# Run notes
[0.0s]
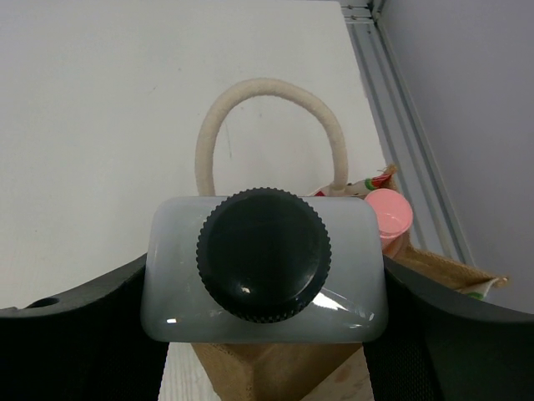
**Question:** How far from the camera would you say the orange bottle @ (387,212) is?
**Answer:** ~7.3 inches

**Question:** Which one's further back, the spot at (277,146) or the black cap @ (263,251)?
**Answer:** The spot at (277,146)

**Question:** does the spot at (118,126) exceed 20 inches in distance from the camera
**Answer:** No

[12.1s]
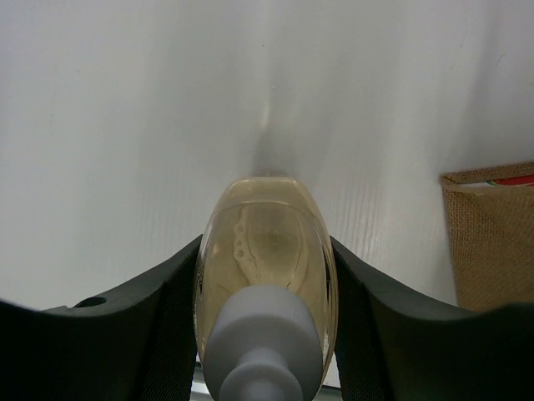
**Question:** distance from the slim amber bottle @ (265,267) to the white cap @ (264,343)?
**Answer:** ~1.4 inches

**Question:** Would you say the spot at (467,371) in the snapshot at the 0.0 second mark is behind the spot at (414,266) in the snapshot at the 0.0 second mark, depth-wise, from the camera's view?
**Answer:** No

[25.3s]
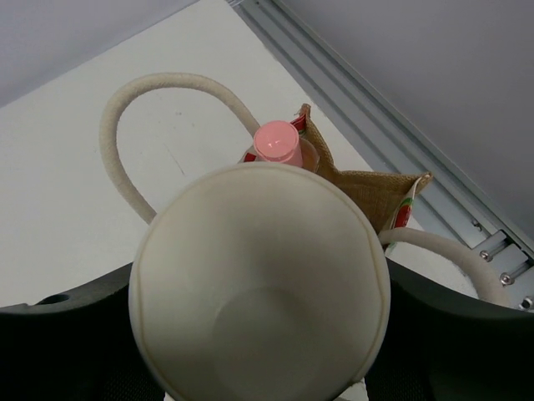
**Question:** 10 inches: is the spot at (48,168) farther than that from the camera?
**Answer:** Yes

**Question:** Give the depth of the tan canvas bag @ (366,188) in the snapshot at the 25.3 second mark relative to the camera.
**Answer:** ~10.0 inches

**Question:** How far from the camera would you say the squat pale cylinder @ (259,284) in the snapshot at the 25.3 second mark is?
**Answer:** ~3.3 inches

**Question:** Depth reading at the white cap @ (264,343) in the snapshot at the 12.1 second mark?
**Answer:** ~3.6 inches

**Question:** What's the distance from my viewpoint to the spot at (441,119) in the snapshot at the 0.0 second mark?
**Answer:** ~18.7 inches

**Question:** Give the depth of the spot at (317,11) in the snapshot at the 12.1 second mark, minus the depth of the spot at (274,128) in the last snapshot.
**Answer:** 2.2 inches

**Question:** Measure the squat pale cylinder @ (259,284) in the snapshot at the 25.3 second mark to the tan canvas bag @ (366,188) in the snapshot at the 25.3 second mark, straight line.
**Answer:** ~7.5 inches

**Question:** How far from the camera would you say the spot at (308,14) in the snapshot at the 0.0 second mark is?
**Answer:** ~22.1 inches

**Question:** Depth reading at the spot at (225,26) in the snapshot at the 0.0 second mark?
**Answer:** ~20.9 inches

